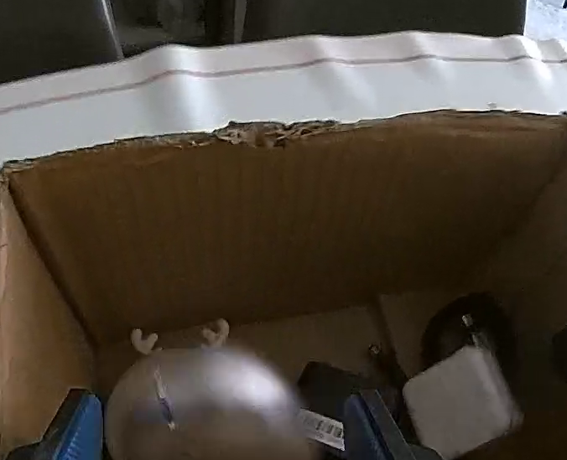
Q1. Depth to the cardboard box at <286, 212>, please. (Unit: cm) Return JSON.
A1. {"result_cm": 19}

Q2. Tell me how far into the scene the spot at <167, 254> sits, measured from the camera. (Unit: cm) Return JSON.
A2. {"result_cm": 20}

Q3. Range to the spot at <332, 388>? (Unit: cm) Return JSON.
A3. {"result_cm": 23}

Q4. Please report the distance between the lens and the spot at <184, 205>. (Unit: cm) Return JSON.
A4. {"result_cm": 17}

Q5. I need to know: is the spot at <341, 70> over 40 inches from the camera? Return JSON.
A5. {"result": false}

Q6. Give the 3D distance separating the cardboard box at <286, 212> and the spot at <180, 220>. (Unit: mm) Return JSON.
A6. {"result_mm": 39}

